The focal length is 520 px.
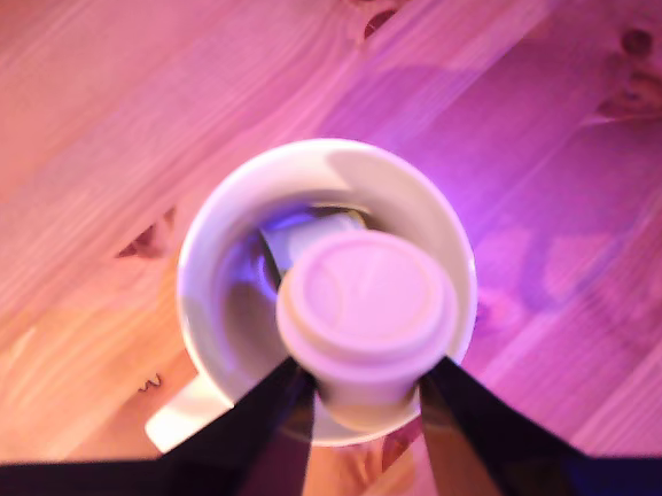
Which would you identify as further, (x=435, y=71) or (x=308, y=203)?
(x=435, y=71)

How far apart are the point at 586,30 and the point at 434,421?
212 millimetres

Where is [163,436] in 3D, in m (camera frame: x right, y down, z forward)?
(-0.046, 0.052, 0.144)

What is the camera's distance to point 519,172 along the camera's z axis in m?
0.23

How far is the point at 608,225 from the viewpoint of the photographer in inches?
8.93

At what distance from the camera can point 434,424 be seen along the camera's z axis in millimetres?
105

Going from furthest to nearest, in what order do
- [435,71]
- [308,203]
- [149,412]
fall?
[435,71] → [149,412] → [308,203]

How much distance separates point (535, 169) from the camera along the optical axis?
0.23 meters

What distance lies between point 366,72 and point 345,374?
16.7 centimetres

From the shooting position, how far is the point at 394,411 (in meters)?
0.11

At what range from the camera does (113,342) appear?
0.21 m

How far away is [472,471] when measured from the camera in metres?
0.08

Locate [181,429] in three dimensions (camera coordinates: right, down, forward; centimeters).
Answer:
(-4.1, 5.0, 14.4)

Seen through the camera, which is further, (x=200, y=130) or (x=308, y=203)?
(x=200, y=130)

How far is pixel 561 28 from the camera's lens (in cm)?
23.6

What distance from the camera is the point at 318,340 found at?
9.7cm

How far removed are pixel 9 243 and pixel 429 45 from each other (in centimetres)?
19.6

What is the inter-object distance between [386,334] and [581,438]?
0.542 ft

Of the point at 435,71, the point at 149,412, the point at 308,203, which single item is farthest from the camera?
the point at 435,71

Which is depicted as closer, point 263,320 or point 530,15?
point 263,320

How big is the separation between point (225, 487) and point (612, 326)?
0.673 ft

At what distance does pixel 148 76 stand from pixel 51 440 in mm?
152

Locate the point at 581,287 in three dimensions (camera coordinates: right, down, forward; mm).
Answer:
(108, 17, 223)
